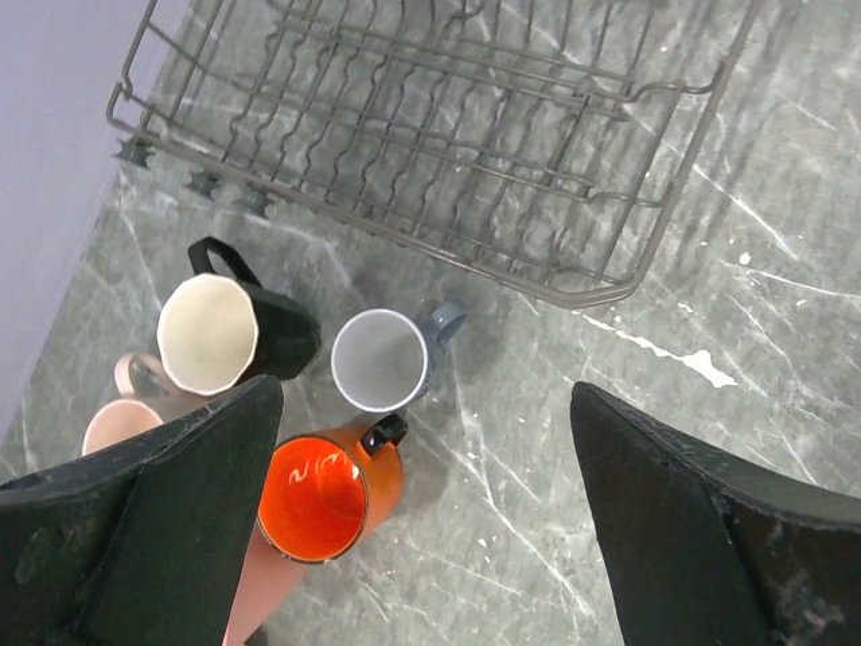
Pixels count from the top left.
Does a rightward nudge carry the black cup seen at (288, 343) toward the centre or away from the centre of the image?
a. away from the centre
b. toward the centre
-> b. toward the centre
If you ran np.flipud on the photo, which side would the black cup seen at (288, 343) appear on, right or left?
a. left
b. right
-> a. left
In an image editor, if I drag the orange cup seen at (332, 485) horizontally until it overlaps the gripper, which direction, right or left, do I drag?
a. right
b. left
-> a. right
